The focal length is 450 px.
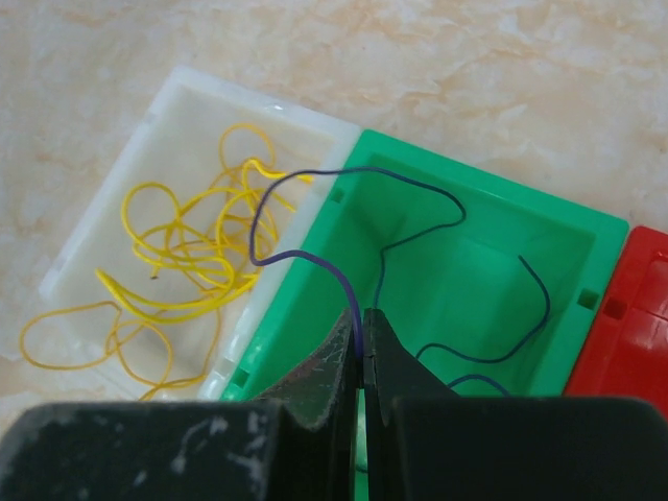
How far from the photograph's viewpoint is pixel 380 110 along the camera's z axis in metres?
0.301

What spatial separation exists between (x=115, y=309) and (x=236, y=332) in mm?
100

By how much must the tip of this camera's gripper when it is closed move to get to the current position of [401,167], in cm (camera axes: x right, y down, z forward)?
(2.0, -5.9, 5.3)

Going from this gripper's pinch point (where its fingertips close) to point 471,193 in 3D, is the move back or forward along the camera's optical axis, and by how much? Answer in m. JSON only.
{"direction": "forward", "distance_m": 0.042}

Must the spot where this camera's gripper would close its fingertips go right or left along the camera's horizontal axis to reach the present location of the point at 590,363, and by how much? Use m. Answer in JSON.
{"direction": "right", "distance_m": 0.082}

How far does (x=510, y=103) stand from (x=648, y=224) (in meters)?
0.108

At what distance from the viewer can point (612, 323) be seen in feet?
0.510

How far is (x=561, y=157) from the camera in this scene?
0.255m

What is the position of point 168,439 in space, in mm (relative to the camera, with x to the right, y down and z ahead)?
(-12, 13, 33)

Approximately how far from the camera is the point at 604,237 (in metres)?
0.164

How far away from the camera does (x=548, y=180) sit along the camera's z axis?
254 millimetres

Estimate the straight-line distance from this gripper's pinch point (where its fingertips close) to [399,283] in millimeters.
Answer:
117

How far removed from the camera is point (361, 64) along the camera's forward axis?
12.42 inches

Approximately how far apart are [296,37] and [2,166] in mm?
267

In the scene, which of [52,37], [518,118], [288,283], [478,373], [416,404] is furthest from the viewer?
[52,37]

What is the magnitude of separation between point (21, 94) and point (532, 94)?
42.0cm

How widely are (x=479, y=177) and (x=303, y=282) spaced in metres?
0.088

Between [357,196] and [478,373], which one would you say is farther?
[478,373]

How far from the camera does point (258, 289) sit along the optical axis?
0.674 ft

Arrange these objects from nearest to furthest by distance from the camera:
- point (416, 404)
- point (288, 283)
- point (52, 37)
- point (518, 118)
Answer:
point (416, 404) → point (288, 283) → point (518, 118) → point (52, 37)

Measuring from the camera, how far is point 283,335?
20.0 centimetres

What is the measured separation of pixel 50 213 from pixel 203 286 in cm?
15.8

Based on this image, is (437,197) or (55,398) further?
(55,398)

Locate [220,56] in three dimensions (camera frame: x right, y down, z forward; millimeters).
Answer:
(-86, -149, 357)

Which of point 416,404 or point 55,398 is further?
point 55,398

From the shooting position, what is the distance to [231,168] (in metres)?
0.294

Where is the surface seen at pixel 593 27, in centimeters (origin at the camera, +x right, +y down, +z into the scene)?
(16.4, -14.2, 27.0)
